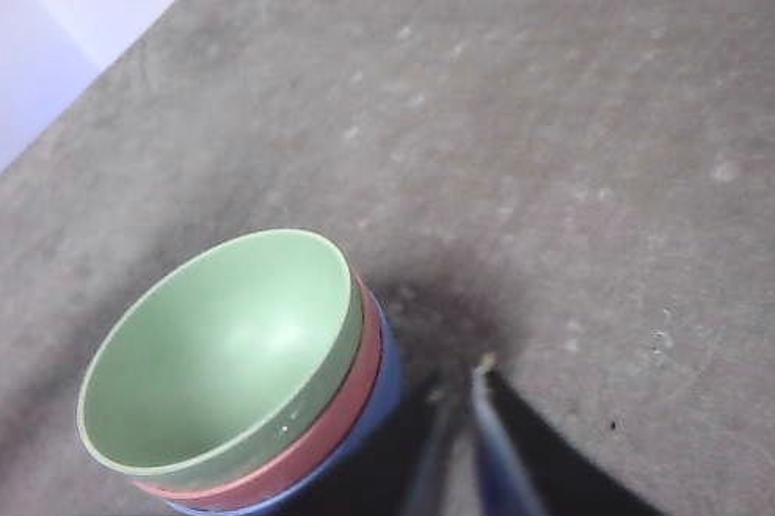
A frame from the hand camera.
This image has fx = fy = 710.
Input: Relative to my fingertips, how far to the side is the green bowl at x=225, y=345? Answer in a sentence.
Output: It's 14.4 cm left.
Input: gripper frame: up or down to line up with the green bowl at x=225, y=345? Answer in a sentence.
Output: You'd move down.
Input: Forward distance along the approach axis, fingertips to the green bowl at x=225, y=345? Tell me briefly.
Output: Approx. 26.7 cm.
